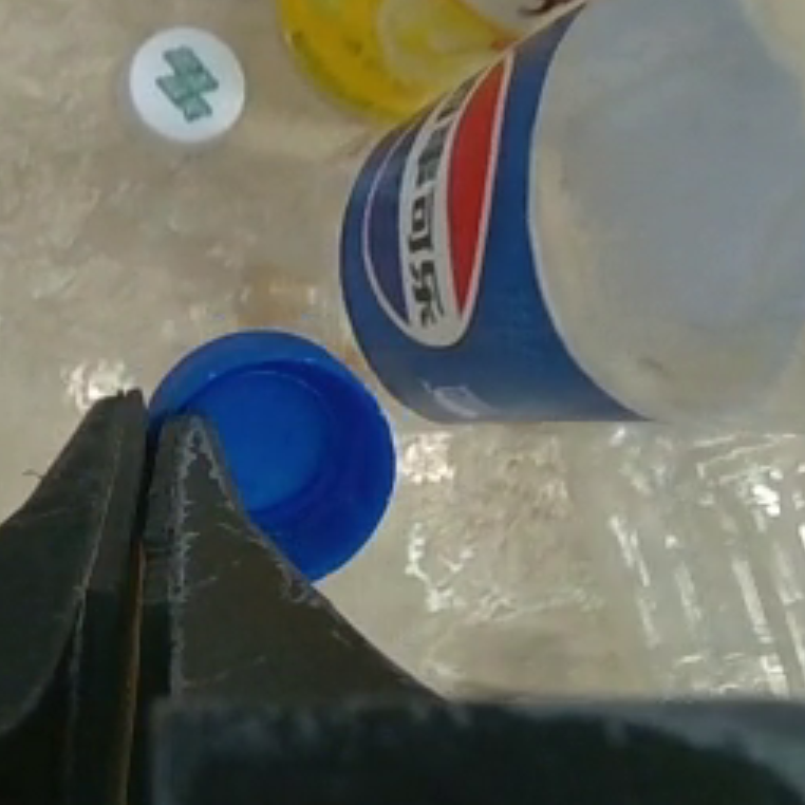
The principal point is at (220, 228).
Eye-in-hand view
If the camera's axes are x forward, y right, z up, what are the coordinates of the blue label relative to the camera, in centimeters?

[20.2, 3.6, -1.0]

